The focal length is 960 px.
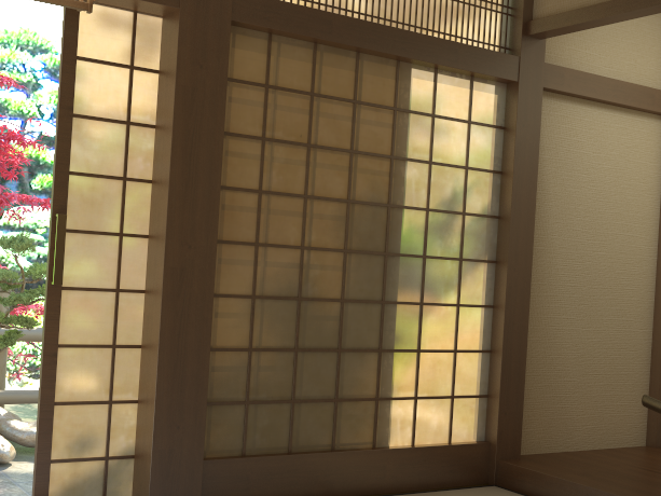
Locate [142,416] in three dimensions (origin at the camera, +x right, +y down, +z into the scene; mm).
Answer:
(-837, 753, 4240)

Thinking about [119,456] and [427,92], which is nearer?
[119,456]

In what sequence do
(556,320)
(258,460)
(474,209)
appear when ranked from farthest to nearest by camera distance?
(556,320), (474,209), (258,460)

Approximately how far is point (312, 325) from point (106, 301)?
1.03 metres

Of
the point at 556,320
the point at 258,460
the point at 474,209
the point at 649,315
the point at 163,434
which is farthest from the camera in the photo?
the point at 649,315

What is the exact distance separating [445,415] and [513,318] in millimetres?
663

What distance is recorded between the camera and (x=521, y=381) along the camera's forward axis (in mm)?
5364

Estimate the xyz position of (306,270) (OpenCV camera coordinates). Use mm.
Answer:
(-117, 108, 4673)

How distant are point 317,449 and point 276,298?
80 centimetres

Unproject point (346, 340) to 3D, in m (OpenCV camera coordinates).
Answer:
(0.08, 0.46, 4.81)

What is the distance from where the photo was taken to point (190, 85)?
4.21 m

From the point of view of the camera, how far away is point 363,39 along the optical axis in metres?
4.73

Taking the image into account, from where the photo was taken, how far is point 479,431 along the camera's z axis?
5320 mm

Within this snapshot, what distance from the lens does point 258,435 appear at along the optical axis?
454 centimetres

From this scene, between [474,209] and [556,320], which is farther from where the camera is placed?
[556,320]

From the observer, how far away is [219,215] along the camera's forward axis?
4406 millimetres

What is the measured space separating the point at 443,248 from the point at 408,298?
353 millimetres

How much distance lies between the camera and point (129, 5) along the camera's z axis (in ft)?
13.7

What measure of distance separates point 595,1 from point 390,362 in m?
2.15

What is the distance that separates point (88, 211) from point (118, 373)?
73cm

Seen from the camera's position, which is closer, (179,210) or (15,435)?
(179,210)

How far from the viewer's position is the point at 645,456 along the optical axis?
570 cm

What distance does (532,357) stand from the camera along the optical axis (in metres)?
5.51
